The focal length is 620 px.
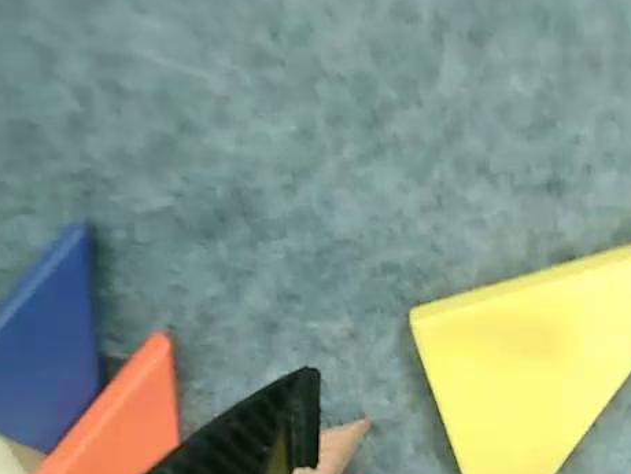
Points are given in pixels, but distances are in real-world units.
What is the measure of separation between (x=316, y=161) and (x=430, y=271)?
36 millimetres

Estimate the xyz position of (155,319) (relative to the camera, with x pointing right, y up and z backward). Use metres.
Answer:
(-0.038, -0.020, -0.152)

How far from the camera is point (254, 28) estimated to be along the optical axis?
132mm

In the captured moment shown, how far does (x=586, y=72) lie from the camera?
125mm

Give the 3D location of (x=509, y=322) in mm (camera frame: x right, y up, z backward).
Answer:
(42, -18, -131)

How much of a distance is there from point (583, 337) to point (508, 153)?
4.3cm

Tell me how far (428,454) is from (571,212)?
0.070m

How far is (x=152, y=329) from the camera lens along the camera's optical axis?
0.500ft

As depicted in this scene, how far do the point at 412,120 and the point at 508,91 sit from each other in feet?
0.067

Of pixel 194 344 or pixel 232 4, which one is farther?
pixel 194 344

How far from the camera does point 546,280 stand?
12.9cm

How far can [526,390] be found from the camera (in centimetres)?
13.5

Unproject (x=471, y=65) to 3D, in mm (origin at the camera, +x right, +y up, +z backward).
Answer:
(32, 35, -128)

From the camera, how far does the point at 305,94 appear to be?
133 mm

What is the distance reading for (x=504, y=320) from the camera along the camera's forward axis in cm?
13.1

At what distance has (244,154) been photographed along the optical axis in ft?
0.454

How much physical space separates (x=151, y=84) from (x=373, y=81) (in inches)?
1.87

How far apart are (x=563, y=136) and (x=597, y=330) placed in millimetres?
42

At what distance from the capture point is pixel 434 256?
13.9 centimetres

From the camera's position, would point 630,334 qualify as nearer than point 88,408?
Yes
